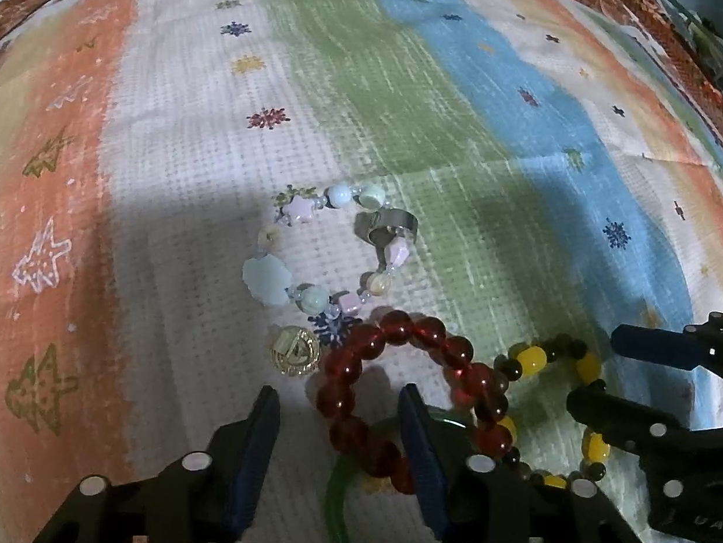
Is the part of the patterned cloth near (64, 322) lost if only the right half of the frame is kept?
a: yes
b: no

a

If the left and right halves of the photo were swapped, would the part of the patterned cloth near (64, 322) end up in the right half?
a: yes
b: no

a

